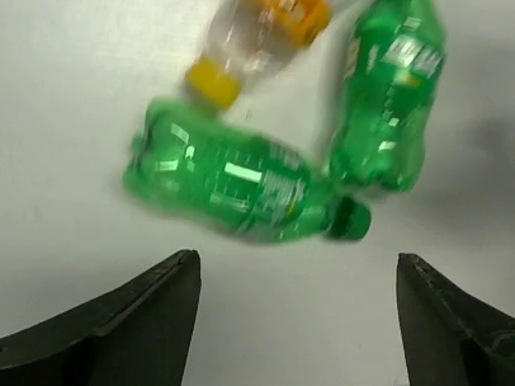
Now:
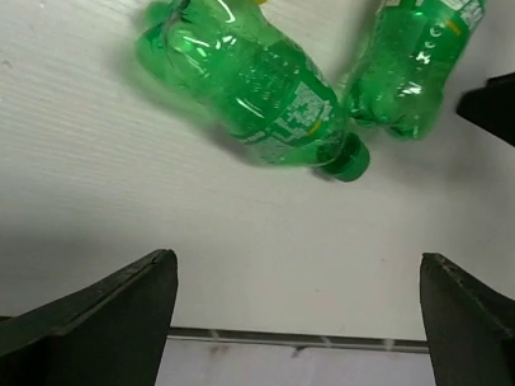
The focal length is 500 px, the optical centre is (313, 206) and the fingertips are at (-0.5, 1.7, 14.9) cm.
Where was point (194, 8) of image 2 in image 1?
[156, 136]
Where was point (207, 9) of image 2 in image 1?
[167, 134]
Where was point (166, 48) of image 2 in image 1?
[141, 174]
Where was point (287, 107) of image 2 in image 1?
[260, 196]
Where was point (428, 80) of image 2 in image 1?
[402, 133]
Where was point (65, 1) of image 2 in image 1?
[70, 154]
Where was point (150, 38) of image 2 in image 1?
[131, 167]
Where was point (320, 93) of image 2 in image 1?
[289, 175]
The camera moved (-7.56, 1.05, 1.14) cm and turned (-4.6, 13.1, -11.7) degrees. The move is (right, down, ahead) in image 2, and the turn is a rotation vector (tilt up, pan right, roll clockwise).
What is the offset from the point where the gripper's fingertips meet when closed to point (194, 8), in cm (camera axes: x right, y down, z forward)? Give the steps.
In image 1: (156, 136)
Lens distortion: small
Without the rotation = (156, 136) rotated by (4.6, -13.1, 11.7) degrees = (40, 38)
Parallax in x = 40 - 194 = -154 px
Pixels from centre = 40 - 313 = -273 px
Depth = (focal length · move right - pixels from centre · move ahead) / parallax = (500 · (-7.56) - (-273) · 1.14) / (-154) = (-3780 - (-311.22)) / (-154) = -3468.78 / (-154) = 22.5 cm
Right of the camera = (x - centre x) · depth / focal length = (194 - 313) · 22.5 / 500 = -5.4 cm
Down from the camera = (y - centre y) · depth / focal length = (8 - 206) · 22.5 / 500 = -8.9 cm
From the fingertips = (right, down, depth) - fingertips = (-5.4, -8.9, 22.5) - (-0.5, 1.7, 14.9) = (-4.9, -10.6, 7.6) cm
Would the fingertips close on that exact spot? no
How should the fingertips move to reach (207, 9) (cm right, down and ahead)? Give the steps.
In image 1: (167, 134)
Lens distortion: small
Without the rotation = (167, 134) rotated by (4.6, -13.1, 11.7) degrees = (53, 39)
Parallax in x = 53 - 207 = -154 px
Pixels from centre = 53 - 313 = -260 px
Depth = (focal length · move right - pixels from centre · move ahead) / parallax = (500 · (-7.56) - (-260) · 1.14) / (-154) = (-3780 - (-296.4)) / (-154) = -3483.6 / (-154) = 22.6 cm
Right of the camera = (x - centre x) · depth / focal length = (207 - 313) · 22.6 / 500 = -4.8 cm
Down from the camera = (y - centre y) · depth / focal length = (9 - 206) · 22.6 / 500 = -8.9 cm
From the fingertips = (right, down, depth) - fingertips = (-4.8, -8.9, 22.6) - (-0.5, 1.7, 14.9) = (-4.3, -10.6, 7.7) cm
Would the fingertips close on that exact spot? no
